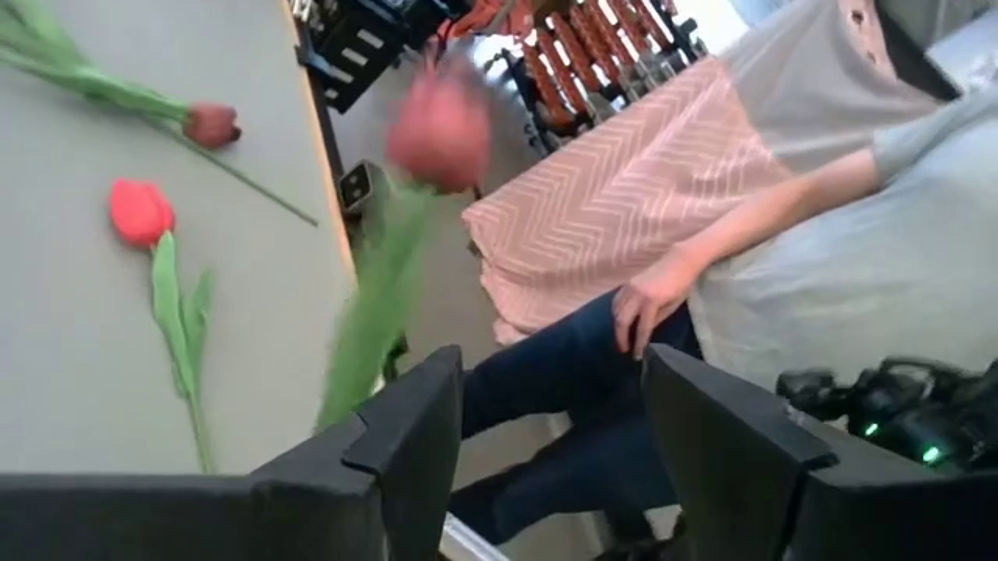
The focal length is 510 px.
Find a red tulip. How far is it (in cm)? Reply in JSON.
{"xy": [144, 220], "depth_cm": 33.3}
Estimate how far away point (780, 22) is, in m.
1.80
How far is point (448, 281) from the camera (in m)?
2.15
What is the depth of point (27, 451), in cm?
25.3
